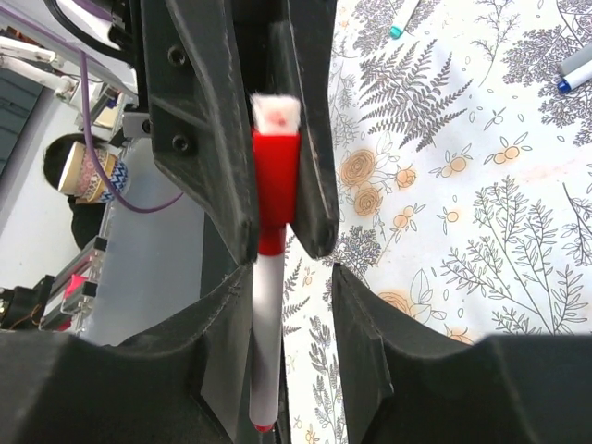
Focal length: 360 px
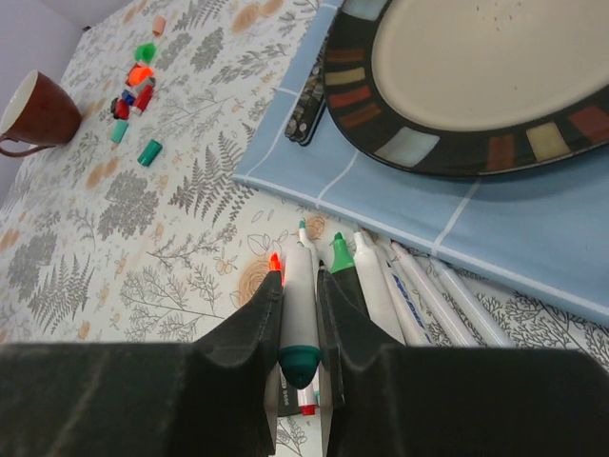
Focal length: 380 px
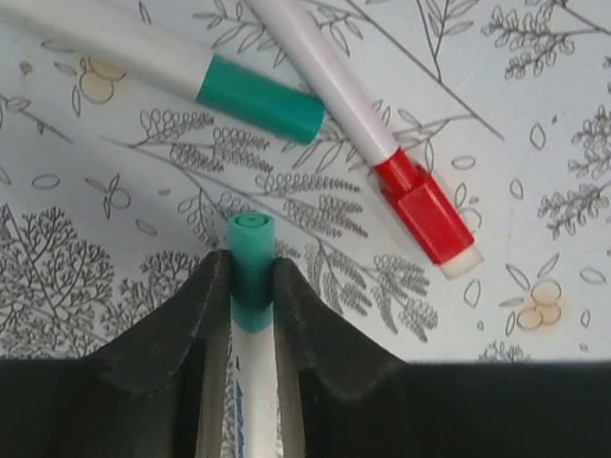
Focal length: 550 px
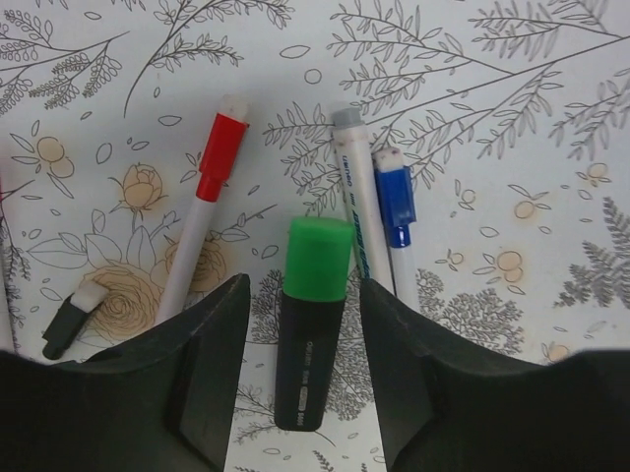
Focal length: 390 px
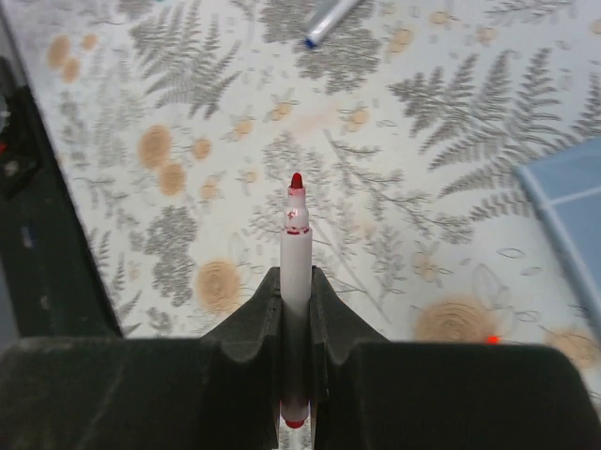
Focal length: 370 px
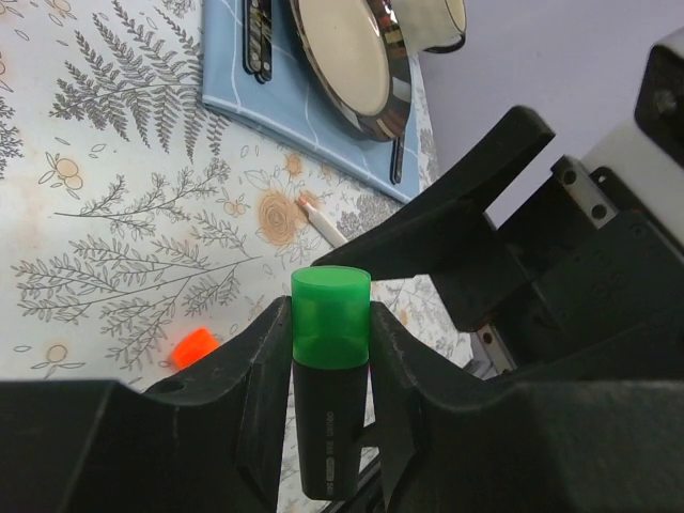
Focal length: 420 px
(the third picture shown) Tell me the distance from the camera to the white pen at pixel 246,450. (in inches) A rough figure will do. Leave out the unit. 7
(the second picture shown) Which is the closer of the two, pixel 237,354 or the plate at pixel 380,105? pixel 237,354
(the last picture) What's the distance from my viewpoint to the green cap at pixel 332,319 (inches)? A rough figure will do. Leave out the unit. 5
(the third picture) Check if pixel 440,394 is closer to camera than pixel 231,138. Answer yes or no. yes
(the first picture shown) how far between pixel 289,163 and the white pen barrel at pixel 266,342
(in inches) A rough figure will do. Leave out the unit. 2
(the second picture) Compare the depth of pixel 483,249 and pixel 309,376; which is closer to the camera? pixel 309,376
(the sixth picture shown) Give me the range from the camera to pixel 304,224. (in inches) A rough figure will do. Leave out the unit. 14
